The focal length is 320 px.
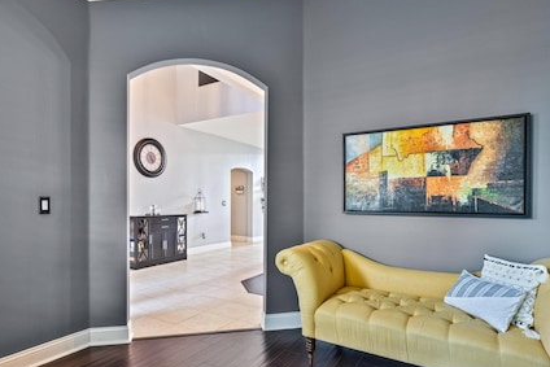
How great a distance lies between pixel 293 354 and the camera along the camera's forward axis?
7.94 feet

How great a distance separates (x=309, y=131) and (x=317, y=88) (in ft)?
1.33

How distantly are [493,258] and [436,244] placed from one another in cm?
38

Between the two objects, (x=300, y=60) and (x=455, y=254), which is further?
(x=300, y=60)

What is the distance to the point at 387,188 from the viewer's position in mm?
2698

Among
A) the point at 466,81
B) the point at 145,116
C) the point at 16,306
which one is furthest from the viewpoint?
the point at 145,116

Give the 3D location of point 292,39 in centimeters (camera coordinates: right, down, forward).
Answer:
(16, -137, 314)

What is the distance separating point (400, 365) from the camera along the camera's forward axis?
7.58ft

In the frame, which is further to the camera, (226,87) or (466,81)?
(226,87)

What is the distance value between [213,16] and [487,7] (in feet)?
7.20

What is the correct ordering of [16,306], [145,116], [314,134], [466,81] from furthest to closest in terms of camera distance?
[145,116] → [314,134] → [466,81] → [16,306]

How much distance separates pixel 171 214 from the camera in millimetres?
6660

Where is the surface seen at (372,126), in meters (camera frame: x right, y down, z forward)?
(0.84, -0.48, 2.81)

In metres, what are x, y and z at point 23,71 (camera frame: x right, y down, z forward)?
(-1.83, -0.80, 2.26)

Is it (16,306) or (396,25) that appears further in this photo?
(396,25)

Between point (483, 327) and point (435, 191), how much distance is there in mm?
1021

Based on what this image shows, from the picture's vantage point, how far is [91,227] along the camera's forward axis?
8.46ft

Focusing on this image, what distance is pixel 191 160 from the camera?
7.45 meters

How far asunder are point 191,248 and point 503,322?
21.1 ft

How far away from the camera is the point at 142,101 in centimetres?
636

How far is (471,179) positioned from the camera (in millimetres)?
2410

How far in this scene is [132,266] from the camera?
5507 mm

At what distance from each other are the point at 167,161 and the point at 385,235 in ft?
17.6
